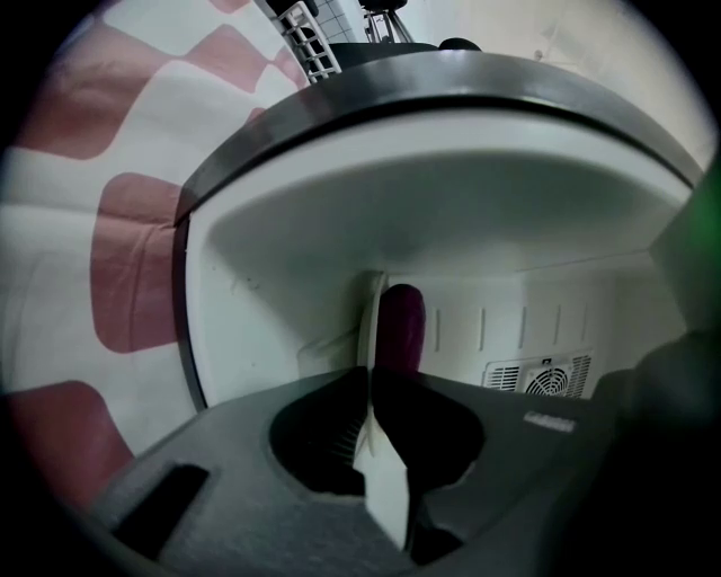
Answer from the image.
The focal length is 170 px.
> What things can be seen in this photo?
The photo shows a purple eggplant, a pale open compartment with a vent, a checked cloth, a white rack and a dark gripper.
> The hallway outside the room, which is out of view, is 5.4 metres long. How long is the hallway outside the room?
5.4 metres
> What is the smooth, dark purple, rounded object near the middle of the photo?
It looks like an eggplant.
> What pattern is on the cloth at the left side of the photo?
It has a pattern of reddish and white checks with rounded corners.
> Report the point-to-point distance between the point at (448, 369) and the eggplant seen at (402, 326). Measure in metres.
It's about 0.138m.
> For the point at (242, 148) and the point at (465, 355), which is farther from the camera?
My answer is the point at (465, 355).
